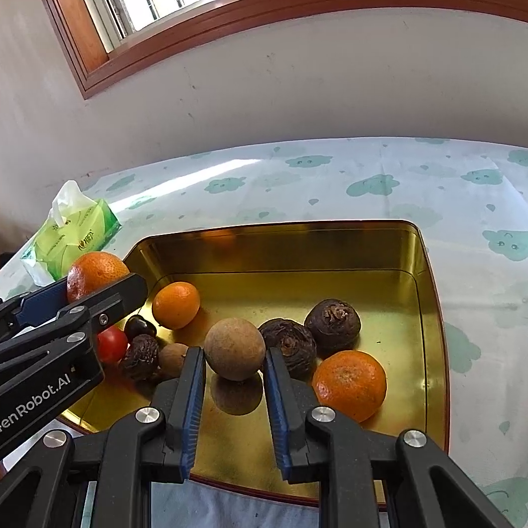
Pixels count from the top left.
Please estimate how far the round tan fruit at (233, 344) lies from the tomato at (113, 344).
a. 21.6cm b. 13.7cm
b.
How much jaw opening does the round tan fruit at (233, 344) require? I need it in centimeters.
2.3cm.
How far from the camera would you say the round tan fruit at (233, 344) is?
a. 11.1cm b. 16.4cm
a.
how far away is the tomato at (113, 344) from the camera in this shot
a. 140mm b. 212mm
b.
